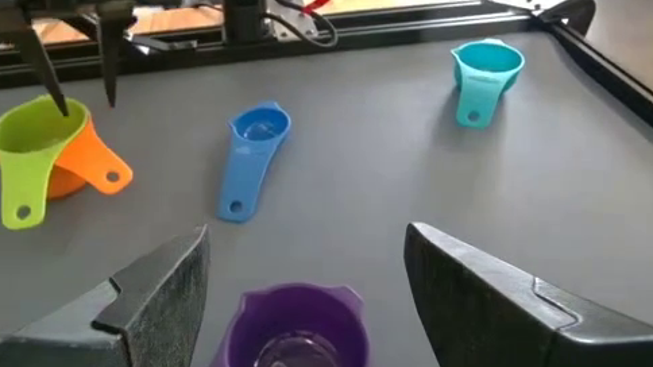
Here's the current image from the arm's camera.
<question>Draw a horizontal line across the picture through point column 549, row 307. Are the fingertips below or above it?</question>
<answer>above</answer>
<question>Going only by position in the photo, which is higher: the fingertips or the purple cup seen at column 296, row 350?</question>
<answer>the fingertips</answer>
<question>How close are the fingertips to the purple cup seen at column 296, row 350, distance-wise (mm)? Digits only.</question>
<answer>174</answer>
